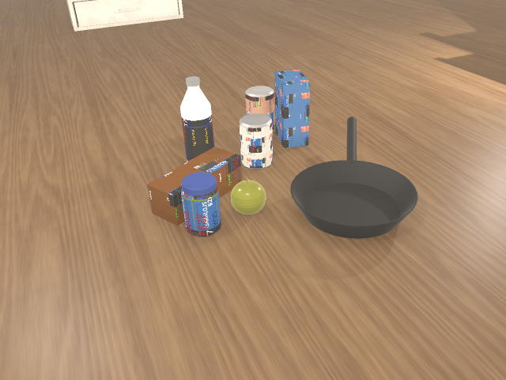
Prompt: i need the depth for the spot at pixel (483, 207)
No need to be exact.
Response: 92 centimetres

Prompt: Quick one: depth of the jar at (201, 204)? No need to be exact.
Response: 83 centimetres

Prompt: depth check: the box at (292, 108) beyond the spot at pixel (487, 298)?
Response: yes

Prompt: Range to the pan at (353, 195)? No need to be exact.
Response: 96 centimetres

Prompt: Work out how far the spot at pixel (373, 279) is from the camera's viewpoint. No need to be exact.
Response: 76 centimetres

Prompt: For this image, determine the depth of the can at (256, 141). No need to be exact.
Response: 104 centimetres

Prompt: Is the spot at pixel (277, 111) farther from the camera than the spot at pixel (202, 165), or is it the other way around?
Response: the spot at pixel (277, 111)

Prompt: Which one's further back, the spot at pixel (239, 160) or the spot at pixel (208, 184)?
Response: the spot at pixel (239, 160)

